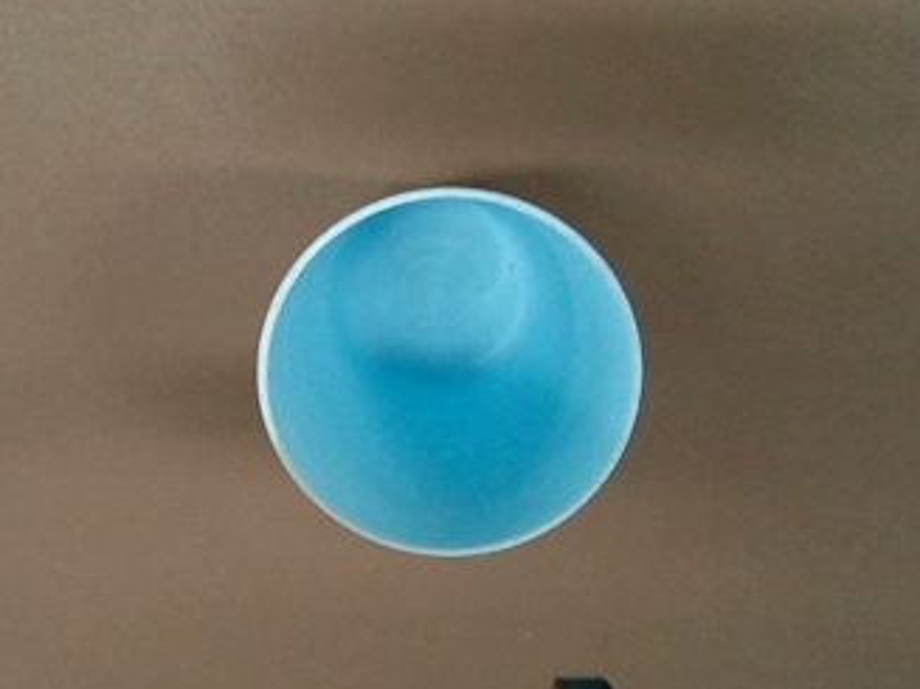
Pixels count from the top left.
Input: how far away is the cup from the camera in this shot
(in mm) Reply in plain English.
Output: The cup lies at roughly 300 mm from the camera.
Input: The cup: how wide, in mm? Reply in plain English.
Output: The true width of the cup is 77 mm.
